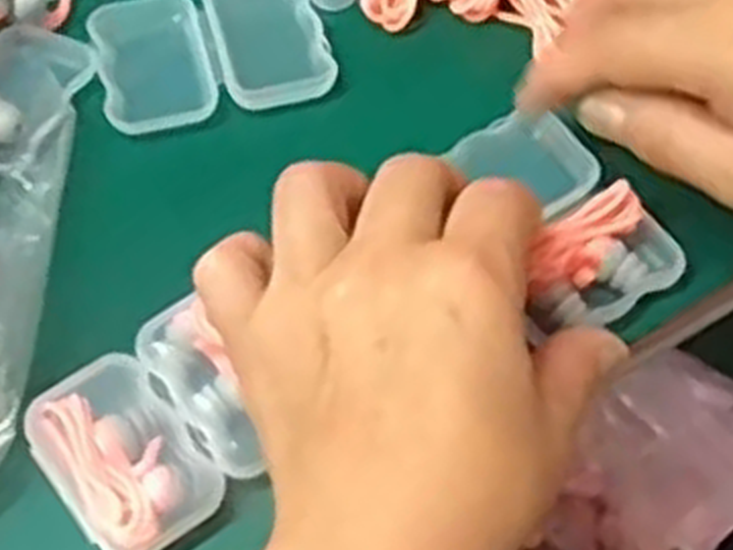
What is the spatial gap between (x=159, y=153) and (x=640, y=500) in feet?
1.754

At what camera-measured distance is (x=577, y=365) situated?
0.334m

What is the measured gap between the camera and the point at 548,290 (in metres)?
0.357

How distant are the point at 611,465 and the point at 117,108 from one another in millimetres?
540

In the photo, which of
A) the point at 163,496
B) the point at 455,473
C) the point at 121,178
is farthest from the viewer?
the point at 121,178

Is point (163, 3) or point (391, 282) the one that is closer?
point (391, 282)

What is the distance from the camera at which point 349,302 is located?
30.1cm

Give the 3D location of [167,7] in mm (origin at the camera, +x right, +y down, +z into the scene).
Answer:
(-68, -91, 424)

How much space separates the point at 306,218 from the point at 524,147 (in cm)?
10.5

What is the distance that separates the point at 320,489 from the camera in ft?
0.929

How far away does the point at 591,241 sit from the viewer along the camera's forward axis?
36.5cm

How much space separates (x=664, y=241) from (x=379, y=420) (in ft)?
0.434

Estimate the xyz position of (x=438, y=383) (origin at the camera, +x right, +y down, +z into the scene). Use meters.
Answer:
(0.016, 0.025, 0.284)

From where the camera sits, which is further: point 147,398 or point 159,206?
point 159,206

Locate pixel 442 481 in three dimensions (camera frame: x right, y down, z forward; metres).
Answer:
(0.017, 0.046, 0.275)

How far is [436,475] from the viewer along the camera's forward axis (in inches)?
10.85

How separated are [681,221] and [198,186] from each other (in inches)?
6.07

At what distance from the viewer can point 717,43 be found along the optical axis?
0.317 metres

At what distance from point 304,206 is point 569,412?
3.37 inches

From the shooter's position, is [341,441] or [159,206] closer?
[341,441]

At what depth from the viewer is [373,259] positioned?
30.5 cm

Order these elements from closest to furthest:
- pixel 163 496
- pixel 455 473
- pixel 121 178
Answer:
pixel 455 473 < pixel 163 496 < pixel 121 178

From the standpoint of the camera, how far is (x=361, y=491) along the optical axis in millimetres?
279
